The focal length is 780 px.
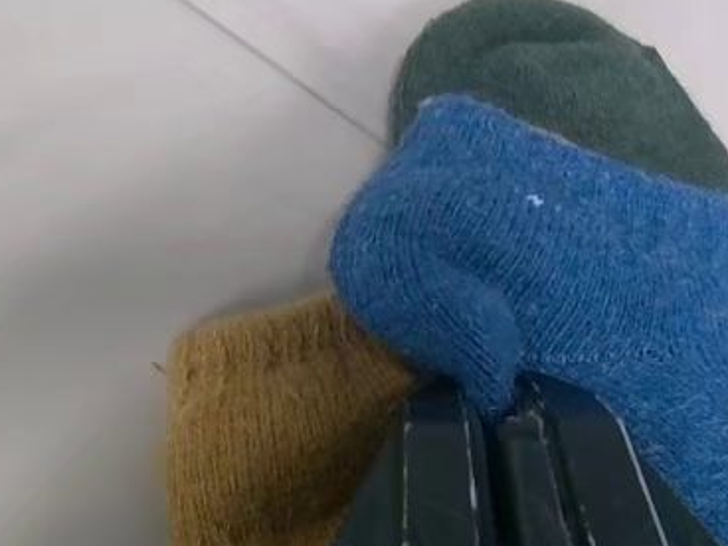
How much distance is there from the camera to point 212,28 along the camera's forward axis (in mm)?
150

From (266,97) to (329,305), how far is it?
0.187 feet

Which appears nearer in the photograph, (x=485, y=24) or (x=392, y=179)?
(x=392, y=179)

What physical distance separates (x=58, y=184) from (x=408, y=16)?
8.3 cm

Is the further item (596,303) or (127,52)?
(127,52)

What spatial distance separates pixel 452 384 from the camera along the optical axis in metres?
0.087

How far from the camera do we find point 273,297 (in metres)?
0.112

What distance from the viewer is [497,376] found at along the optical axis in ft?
0.281

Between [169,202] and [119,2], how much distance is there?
0.048m

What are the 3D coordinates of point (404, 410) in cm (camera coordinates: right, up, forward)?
(0.4, -1.4, 8.0)

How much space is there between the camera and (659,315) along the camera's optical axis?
10.0cm

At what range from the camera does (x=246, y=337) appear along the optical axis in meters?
0.101

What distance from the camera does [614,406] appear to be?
0.098 metres

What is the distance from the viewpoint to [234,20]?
0.153m

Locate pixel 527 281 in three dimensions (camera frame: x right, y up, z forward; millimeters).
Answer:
(20, -1, 95)

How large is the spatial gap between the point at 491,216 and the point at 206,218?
1.88 inches
